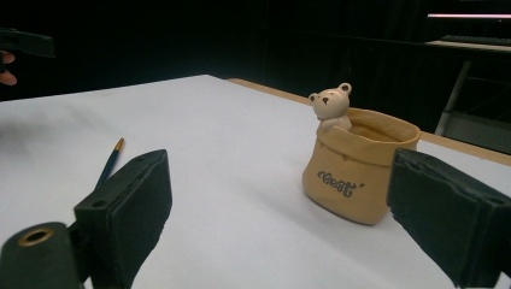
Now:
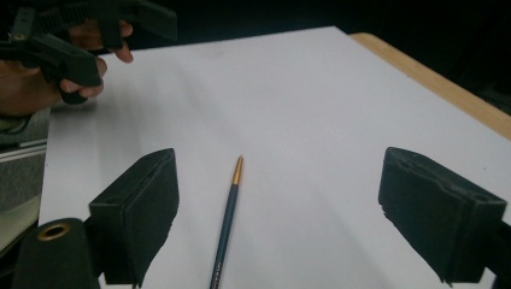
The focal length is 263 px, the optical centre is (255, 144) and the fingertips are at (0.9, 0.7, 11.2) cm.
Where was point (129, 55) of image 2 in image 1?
[11, 78]
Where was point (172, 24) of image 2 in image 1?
[49, 44]
